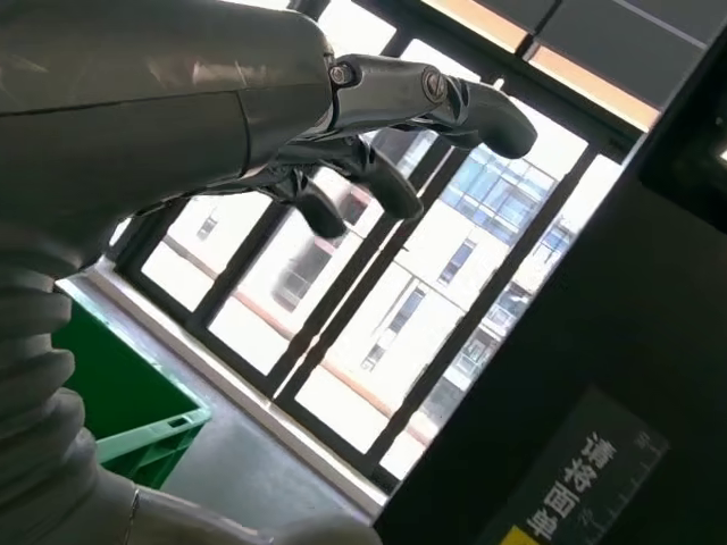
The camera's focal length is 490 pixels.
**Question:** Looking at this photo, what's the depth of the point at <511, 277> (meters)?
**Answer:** It's about 2.36 m away.

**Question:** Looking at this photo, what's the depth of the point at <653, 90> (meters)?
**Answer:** It's about 2.09 m away.

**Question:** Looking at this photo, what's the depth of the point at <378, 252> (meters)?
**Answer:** It's about 2.57 m away.

